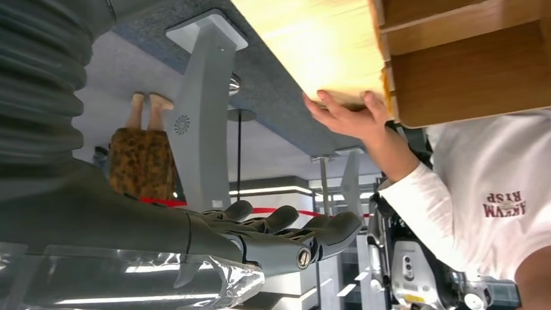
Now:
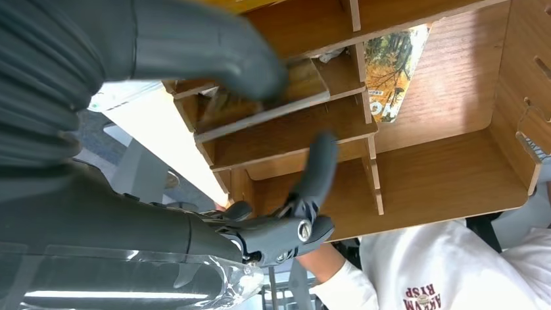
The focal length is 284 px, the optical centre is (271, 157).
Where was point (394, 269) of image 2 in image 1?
[476, 174]
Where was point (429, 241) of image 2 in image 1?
[523, 146]
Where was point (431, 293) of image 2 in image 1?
[517, 199]
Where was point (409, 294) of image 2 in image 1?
[491, 199]
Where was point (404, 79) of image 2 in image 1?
out of view
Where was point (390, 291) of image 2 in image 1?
[469, 195]
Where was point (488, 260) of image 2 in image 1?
out of view
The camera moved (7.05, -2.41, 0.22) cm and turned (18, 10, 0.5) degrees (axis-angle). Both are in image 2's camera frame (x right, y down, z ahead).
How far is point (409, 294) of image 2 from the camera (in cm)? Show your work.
Same point in image 1: (491, 199)
Lens distortion: small
With the camera's turn undone = (491, 199) rotated by (-18, -10, -0.5) degrees = (437, 285)
Disparity in x = 437 - 409 = 28 px
Pixels from centre = 437 - 271 = 166 px
Depth = (focal length × move right - pixels from centre × move ahead) / disparity = (284 × 7.05 - 166 × 0.22) / 28 = (2002.2 - 36.52) / 28 = 1965.68 / 28 = 70.2 cm
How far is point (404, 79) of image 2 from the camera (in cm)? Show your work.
Same point in image 1: out of view, so can't triangulate
Depth by eye ≈ 19.1 cm
